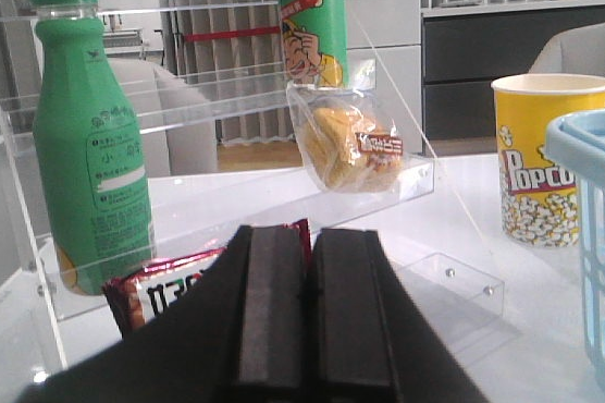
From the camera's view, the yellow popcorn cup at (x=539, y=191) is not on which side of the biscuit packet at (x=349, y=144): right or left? left
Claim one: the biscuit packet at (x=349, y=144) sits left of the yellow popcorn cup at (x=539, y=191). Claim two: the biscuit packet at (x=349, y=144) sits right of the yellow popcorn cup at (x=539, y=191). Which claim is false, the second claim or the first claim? the second claim
